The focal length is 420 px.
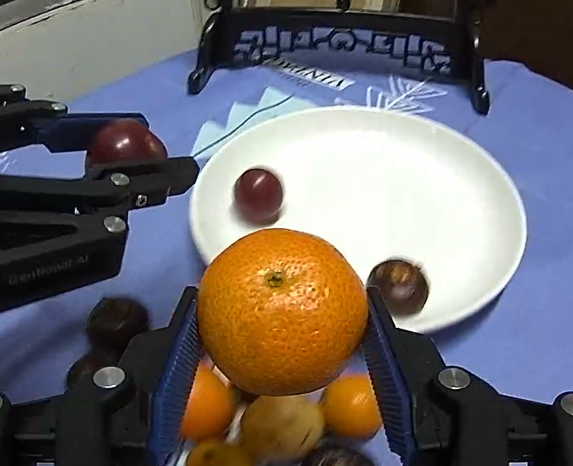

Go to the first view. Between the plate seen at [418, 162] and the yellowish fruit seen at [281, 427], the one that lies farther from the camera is the plate.
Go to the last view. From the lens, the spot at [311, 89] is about 50.9 cm away.
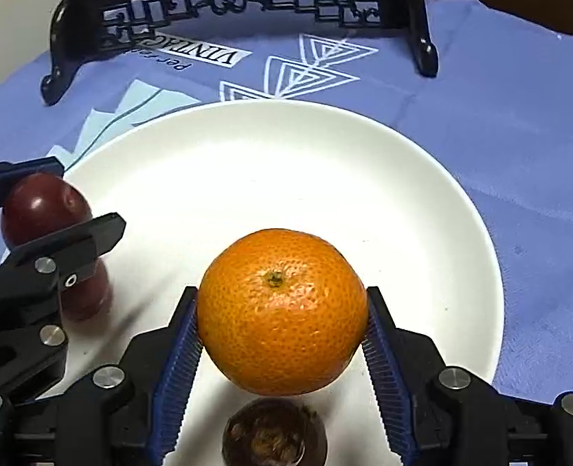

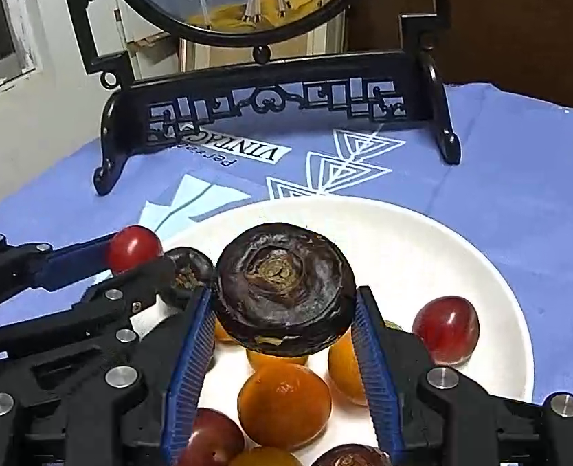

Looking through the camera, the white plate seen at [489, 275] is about 23.4 cm away.
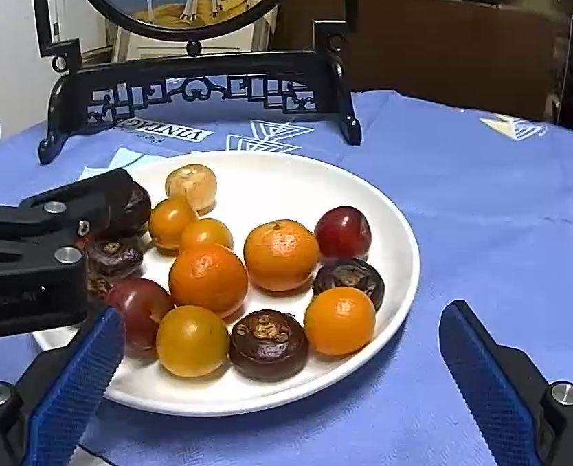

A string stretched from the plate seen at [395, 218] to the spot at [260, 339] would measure 13.2 cm.
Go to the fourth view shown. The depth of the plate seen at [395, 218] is 28.3 cm.
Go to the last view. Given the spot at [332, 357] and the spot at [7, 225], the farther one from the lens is the spot at [332, 357].
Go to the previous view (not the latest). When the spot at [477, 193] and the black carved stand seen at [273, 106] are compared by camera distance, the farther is the black carved stand seen at [273, 106].
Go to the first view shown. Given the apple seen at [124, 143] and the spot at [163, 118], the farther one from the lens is the spot at [163, 118].
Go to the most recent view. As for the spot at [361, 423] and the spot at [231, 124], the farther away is the spot at [231, 124].
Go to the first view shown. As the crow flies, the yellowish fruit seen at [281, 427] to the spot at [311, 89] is 42.3 cm.
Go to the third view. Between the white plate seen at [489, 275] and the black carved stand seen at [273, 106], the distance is 30.5 cm.
